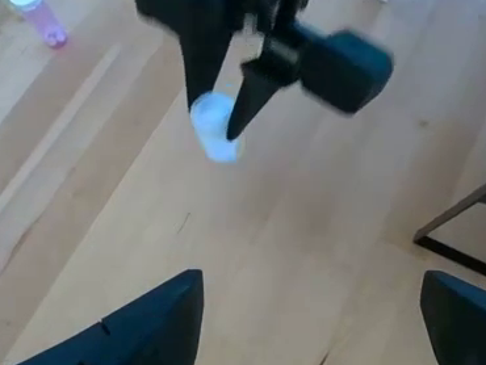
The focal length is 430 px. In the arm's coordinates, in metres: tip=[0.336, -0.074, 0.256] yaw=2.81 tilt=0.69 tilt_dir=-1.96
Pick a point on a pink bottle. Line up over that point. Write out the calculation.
Pink bottle: pixel (26, 0)
Going straight down, the gripper lands at: (272, 349)
Error right in the picture ≈ -0.227 m
Error up in the picture ≈ 0.304 m
Picture right, in the arm's axes = (cos(yaw), sin(yaw)) = (cos(2.81), sin(2.81)) = (-0.946, 0.326)
Picture up, in the arm's axes = (-sin(yaw), cos(yaw)) = (-0.326, -0.946)
Move = error right × picture right + error up × picture up = -0.227 × (-0.946, 0.326) + 0.304 × (-0.326, -0.946) = (0.116, -0.362) m
Target = tip + move = (0.336, -0.074) + (0.116, -0.362) = (0.452, -0.436) m
Length of the move = √(0.116² + (-0.362)²) = 0.380 m
Lined up before moving (within 0.02 m)? 0.380 ≥ 0.02, so no
